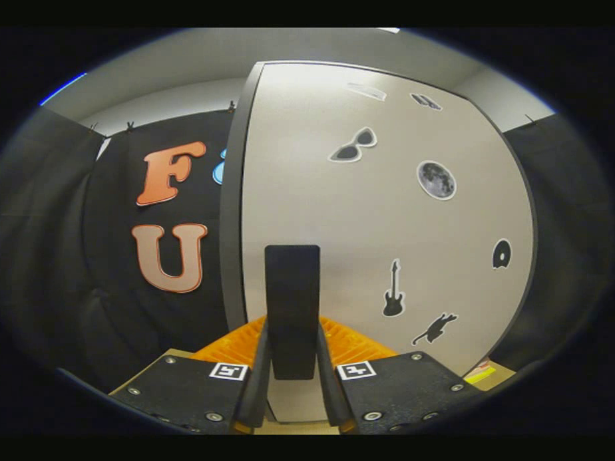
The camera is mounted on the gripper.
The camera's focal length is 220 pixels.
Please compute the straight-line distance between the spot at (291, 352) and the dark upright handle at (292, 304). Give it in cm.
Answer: roughly 4.4 cm
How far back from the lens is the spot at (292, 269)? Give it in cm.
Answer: roughly 13.1 cm
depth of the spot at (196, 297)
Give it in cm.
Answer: roughly 70.0 cm
